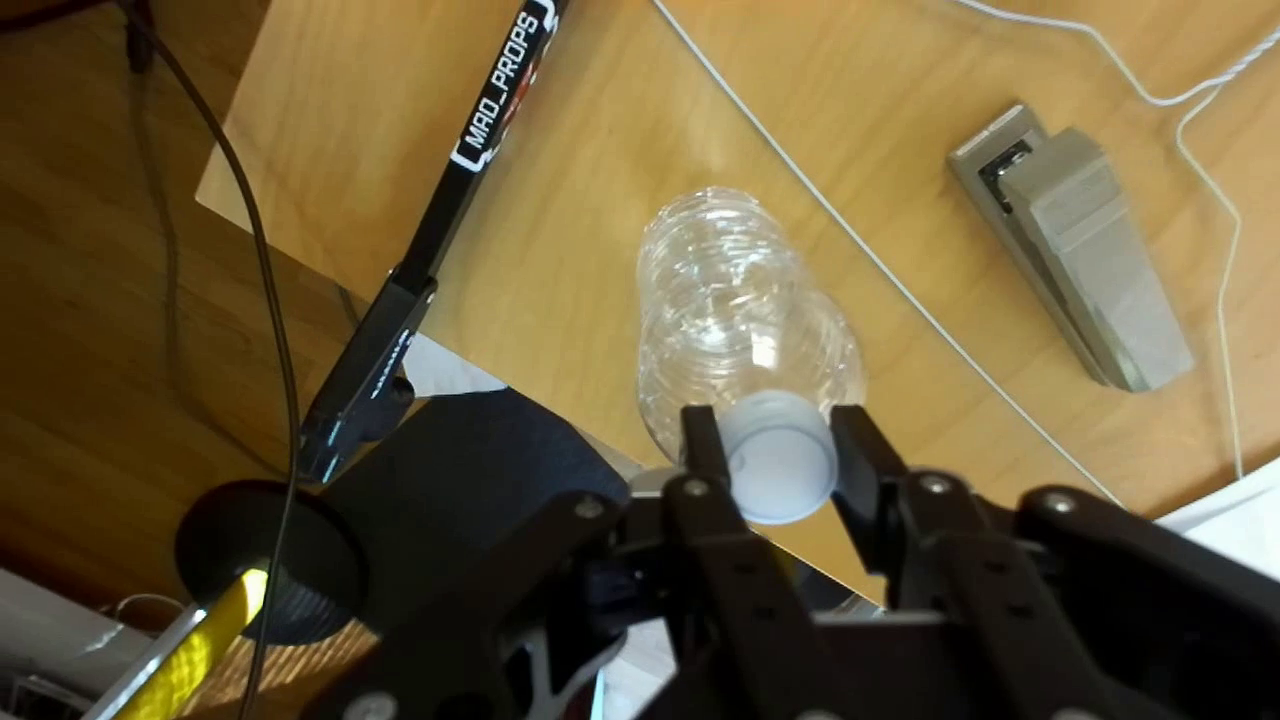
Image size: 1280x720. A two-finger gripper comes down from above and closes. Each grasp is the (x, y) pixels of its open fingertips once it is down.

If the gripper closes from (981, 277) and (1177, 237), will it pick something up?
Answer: Yes

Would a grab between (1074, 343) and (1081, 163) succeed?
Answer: No

